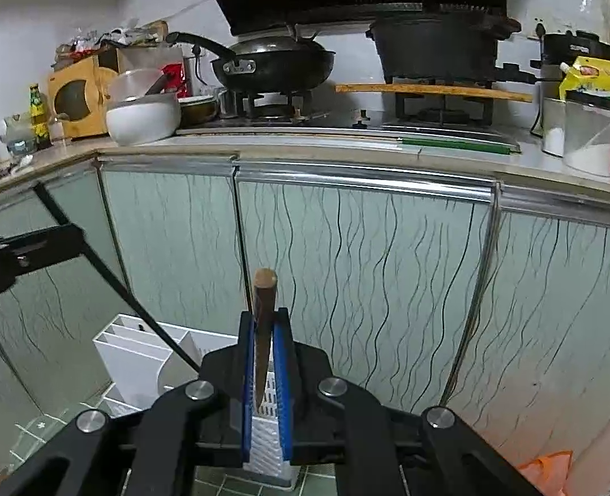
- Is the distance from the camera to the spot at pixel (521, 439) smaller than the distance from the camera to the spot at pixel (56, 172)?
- yes
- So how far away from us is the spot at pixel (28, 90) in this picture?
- 914 mm
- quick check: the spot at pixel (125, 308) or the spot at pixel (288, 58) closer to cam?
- the spot at pixel (288, 58)
